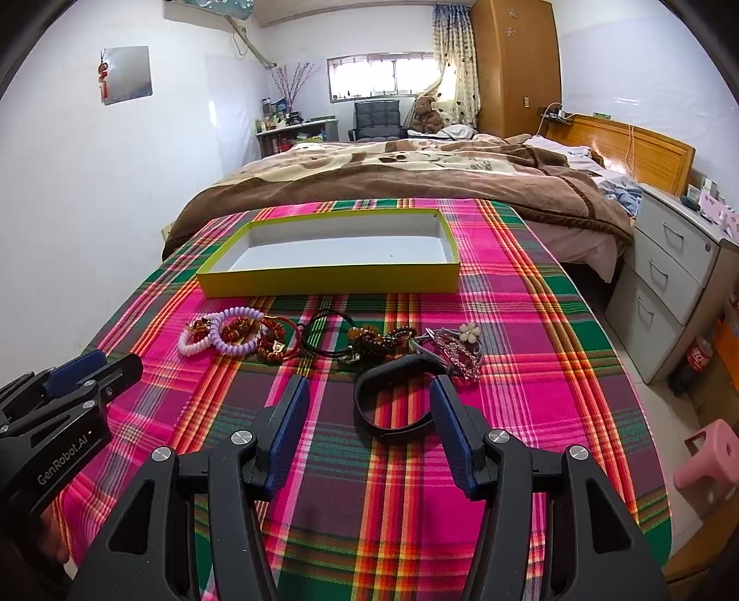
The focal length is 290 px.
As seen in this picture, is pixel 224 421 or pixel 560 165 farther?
pixel 560 165

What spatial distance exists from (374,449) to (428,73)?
10.522 ft

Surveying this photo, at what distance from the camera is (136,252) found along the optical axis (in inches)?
46.64

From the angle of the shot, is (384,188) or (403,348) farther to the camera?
(384,188)

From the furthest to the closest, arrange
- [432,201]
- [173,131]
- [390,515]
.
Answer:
[173,131], [432,201], [390,515]

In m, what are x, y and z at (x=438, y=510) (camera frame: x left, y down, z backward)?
(-0.037, 0.104, -0.118)

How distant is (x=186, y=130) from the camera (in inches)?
54.26

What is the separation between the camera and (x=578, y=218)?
2.189 ft

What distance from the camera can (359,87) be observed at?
231.7cm

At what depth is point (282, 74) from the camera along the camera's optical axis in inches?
85.07

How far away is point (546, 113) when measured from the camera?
56.53 inches

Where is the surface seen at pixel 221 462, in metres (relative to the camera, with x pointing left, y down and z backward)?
(0.040, 0.041, -0.062)

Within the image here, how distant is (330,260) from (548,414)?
27.1 cm

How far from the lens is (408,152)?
1.10m

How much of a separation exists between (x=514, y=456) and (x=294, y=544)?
0.12 metres

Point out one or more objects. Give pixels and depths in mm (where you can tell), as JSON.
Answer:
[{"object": "yellow-walled box", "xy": [324, 282], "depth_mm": 265}, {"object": "black band", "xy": [393, 407]}]

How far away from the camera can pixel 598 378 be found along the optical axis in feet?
0.54

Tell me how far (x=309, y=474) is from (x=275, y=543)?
48mm
